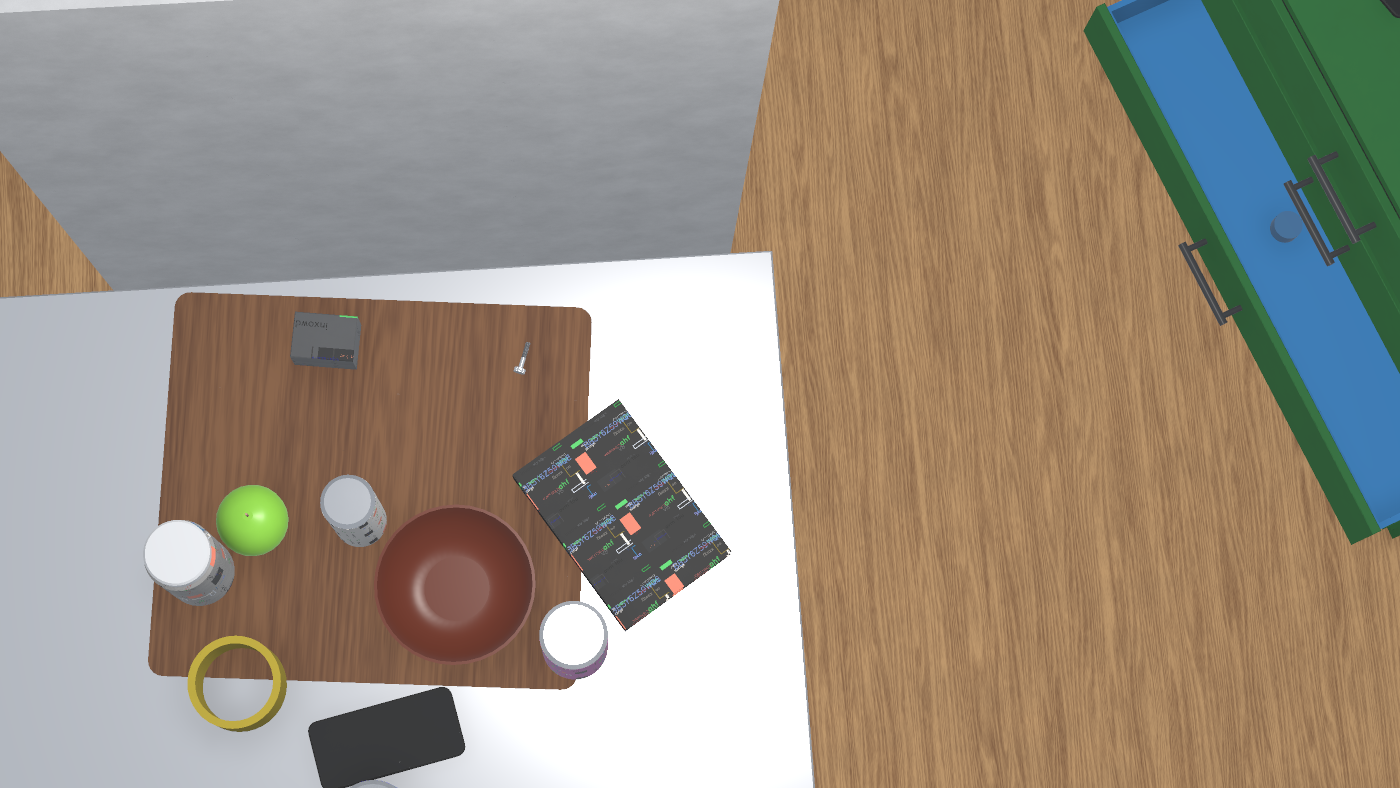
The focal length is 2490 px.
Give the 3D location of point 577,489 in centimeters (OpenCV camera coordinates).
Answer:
(-12.4, 9.7, 251.8)

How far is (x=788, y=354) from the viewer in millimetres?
3448

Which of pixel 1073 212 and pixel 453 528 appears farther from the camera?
pixel 1073 212

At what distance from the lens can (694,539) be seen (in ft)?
8.242

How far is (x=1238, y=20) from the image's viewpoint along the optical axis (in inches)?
123.02

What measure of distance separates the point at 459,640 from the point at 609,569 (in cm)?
16.6

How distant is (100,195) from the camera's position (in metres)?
2.933

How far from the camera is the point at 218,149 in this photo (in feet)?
9.160

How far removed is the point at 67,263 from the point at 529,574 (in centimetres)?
123.3

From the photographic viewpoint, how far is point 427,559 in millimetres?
2517

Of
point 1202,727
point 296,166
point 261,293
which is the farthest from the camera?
point 1202,727

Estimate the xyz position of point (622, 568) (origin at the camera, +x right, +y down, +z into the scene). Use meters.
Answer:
(-0.078, 0.175, 2.504)

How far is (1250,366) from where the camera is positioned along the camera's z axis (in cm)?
346.9

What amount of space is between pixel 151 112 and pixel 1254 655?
166.3 cm

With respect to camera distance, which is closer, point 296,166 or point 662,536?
point 662,536

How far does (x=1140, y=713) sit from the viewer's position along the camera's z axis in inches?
132.57

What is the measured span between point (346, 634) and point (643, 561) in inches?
12.10
